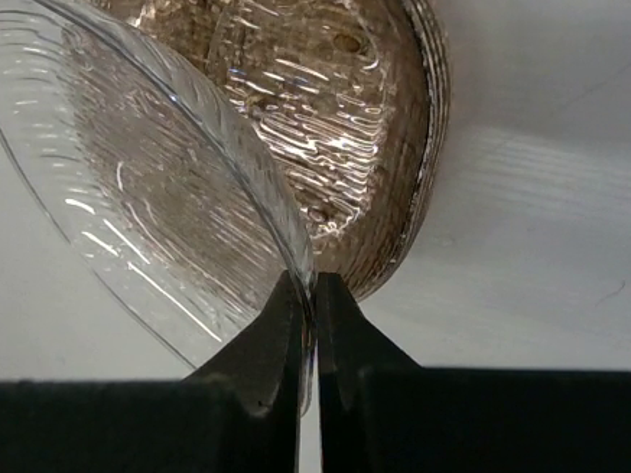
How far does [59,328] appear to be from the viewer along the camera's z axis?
1.341 feet

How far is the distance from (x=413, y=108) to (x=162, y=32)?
0.102m

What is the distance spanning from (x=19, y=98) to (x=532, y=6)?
0.179m

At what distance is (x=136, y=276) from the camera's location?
22.2 centimetres

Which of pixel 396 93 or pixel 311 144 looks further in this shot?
pixel 311 144

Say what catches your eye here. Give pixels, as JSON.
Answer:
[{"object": "clear plate", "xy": [120, 157]}]

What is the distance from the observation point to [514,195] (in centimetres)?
19.5

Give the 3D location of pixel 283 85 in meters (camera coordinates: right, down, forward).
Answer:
(-0.011, -0.053, 0.195)

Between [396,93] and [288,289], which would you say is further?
[396,93]

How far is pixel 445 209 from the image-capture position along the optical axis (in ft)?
0.693

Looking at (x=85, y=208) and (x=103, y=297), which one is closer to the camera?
(x=85, y=208)

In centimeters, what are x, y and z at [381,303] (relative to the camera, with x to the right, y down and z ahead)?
(2.9, 2.9, 24.9)

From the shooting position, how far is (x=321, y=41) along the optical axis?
0.179 meters

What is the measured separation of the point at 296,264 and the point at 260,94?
0.280 ft

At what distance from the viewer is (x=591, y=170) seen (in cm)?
17.9

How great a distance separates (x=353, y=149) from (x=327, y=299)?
3.26 inches

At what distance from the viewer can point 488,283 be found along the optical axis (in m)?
0.218

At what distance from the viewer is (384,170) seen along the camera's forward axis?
7.18 inches
